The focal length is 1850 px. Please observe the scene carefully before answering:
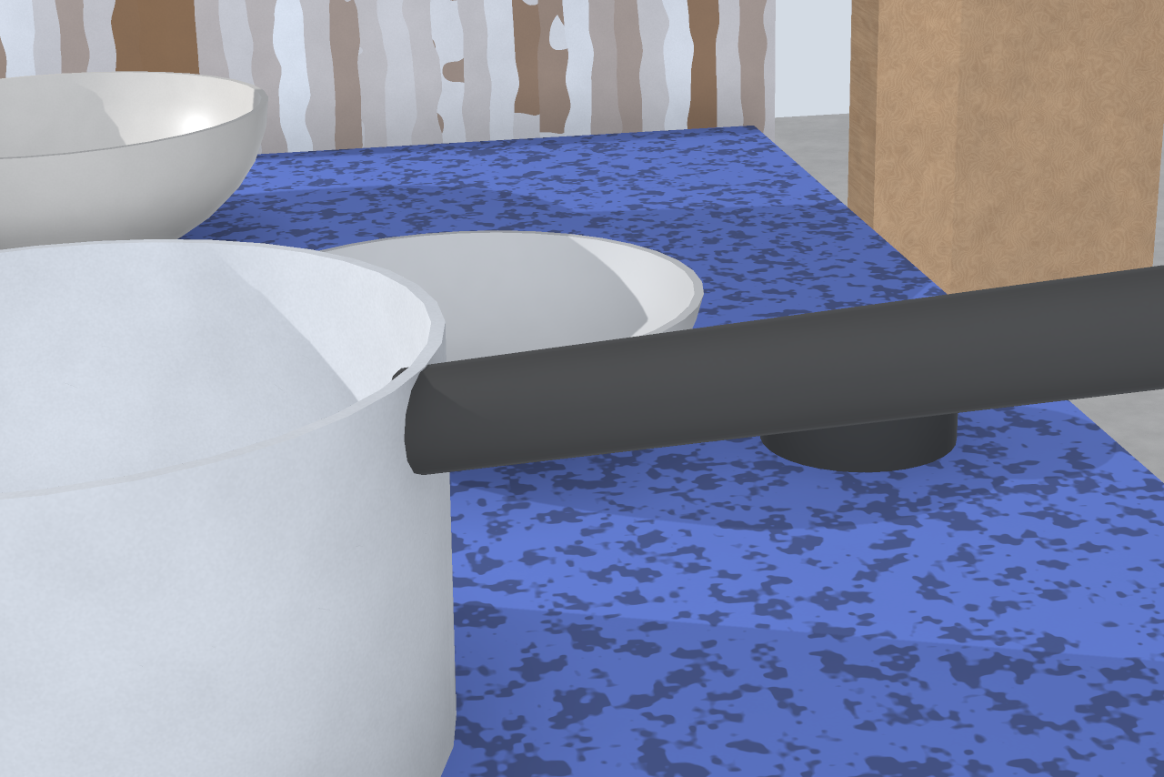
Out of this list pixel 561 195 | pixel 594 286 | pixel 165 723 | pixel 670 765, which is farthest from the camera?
pixel 561 195

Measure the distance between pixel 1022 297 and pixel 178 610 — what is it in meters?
0.160

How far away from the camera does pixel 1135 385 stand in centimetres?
32.7

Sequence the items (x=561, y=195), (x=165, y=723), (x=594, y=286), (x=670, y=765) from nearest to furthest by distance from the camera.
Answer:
1. (x=165, y=723)
2. (x=670, y=765)
3. (x=594, y=286)
4. (x=561, y=195)

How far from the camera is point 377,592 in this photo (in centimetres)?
36.2

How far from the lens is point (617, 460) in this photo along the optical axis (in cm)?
57.2

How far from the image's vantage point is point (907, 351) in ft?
1.093

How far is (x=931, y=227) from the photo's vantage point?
2.845 metres

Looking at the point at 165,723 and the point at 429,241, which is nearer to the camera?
the point at 165,723

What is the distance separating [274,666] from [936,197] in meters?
2.580

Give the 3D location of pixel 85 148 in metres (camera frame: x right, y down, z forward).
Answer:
(-0.240, -0.116, 0.896)

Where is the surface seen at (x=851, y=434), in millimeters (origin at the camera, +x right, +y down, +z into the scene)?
(81, 14, 554)

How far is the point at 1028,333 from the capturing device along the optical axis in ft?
1.072

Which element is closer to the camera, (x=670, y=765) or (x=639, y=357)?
(x=639, y=357)

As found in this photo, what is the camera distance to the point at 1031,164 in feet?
9.297

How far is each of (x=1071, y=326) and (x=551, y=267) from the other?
0.356 metres

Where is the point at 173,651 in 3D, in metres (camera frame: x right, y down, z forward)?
(-0.073, 0.047, 0.330)

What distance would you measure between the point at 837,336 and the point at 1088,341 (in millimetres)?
44

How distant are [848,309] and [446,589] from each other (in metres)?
0.112

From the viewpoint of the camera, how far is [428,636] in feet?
1.268

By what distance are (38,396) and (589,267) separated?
23.8 cm

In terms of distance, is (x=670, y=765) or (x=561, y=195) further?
(x=561, y=195)

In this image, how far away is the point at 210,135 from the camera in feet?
2.499
